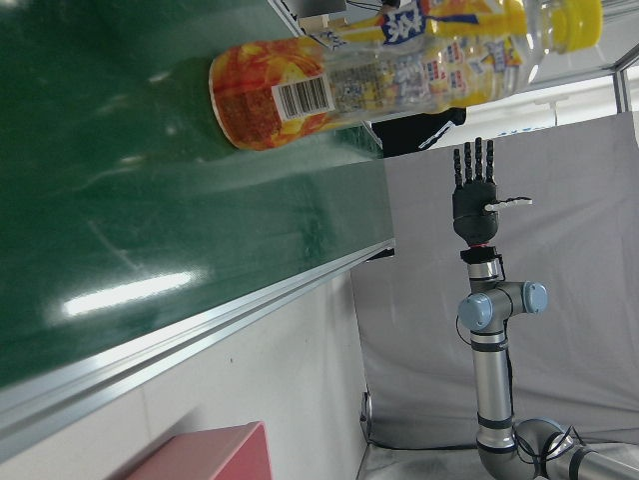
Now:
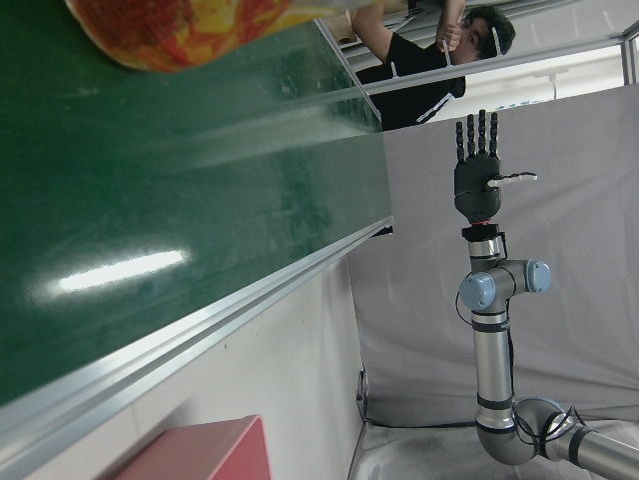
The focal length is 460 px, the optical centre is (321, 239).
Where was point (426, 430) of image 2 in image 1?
[430, 452]
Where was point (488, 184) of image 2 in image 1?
[485, 208]
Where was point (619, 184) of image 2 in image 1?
[615, 208]
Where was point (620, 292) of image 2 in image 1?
[620, 314]
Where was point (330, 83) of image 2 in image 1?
hidden
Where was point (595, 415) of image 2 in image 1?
[598, 438]
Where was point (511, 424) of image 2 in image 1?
[511, 443]
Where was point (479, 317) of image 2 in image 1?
[478, 337]
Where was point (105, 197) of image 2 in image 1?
[139, 217]
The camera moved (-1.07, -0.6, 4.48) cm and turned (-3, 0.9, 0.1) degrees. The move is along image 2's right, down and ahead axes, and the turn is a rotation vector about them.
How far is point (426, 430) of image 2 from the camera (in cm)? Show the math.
In image 1: (430, 452)
Lens distortion: small
Without the rotation = (430, 452) rotated by (3, -0.9, -0.1) degrees = (420, 423)
Shift in y = 423 - 430 = -7 px, too small to triangulate
Depth by eye ~ 143.8 cm
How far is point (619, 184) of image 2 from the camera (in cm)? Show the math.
In image 1: (615, 208)
Lens distortion: small
Without the rotation = (615, 208) rotated by (3, -0.9, -0.1) degrees = (606, 184)
Shift in x = 606 - 619 = -13 px
Pixels from centre = 606 - 321 = 285 px
Depth = (focal length * move right - pixels from centre * move ahead) / shift = (460 * (-1.07) - 285 * 4.48) / (-13) = (-492.2 - 1276.8) / (-13) = -1769 / (-13) = 136.1 cm
